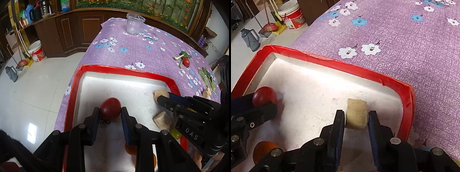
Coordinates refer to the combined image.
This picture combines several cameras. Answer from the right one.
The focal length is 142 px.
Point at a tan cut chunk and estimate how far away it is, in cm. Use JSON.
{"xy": [356, 111], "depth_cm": 11.6}
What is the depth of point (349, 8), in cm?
25.4
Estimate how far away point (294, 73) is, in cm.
17.4
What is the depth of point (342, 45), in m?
0.21
